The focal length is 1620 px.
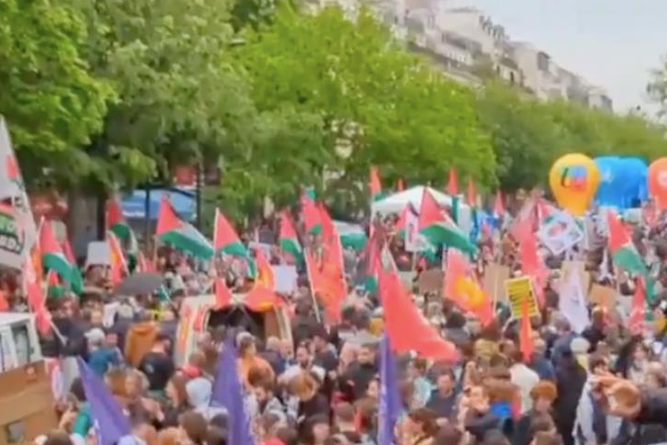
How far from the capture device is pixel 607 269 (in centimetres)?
2714

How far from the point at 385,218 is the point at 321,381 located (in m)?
27.1

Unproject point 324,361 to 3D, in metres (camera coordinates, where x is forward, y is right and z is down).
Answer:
(14.40, -0.08, 1.23)

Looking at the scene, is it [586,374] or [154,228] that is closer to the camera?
[586,374]

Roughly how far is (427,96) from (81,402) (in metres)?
44.4

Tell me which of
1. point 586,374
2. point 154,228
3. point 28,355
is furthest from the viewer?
point 154,228

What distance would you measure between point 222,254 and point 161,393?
10.0m

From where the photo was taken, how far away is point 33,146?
103 feet

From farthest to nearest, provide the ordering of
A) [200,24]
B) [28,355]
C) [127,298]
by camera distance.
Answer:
[200,24] → [127,298] → [28,355]

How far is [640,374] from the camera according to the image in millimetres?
12785

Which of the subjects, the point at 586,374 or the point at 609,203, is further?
the point at 609,203

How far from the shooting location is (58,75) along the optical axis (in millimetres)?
30921

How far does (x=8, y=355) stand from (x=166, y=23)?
944 inches

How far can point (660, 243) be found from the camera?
3428cm

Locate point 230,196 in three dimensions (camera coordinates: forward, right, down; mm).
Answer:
(43000, -2716, -686)

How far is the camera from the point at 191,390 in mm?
12243

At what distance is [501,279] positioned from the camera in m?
19.8

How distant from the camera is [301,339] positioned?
17.5 metres

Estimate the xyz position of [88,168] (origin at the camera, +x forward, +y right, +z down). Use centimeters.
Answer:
(3517, -530, -116)

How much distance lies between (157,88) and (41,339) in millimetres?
20427

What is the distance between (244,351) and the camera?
1315 cm

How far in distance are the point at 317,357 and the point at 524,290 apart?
6.66 feet

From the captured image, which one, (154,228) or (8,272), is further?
(154,228)
